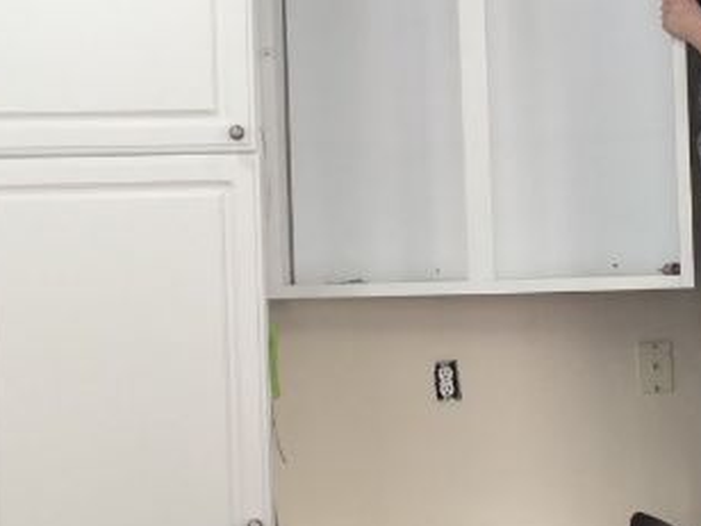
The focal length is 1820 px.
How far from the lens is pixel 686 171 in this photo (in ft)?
11.1

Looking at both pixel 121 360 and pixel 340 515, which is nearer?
pixel 121 360

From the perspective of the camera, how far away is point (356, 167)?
3554mm

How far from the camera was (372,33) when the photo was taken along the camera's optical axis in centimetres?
354

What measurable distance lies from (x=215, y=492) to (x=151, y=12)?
0.84 m

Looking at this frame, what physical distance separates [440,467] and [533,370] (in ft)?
0.91

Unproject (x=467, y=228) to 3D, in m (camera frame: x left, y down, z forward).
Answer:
(-0.22, -0.06, 3.47)

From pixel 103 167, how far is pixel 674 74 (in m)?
1.08

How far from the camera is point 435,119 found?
352 cm

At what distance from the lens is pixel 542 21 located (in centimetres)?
349

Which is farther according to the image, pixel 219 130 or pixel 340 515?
pixel 340 515

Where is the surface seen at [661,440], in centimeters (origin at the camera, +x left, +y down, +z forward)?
(-64, 37, 375)

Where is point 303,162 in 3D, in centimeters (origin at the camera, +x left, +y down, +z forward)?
(9, -19, 355)

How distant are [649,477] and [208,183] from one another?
1.18 m

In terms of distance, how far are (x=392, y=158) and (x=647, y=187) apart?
1.63 feet

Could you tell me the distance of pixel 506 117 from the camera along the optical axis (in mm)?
3495

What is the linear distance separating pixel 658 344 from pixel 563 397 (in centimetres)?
23

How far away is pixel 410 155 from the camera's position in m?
3.53

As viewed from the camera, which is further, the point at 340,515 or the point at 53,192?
the point at 340,515

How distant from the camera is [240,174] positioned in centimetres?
319

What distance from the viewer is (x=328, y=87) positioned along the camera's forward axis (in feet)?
11.7
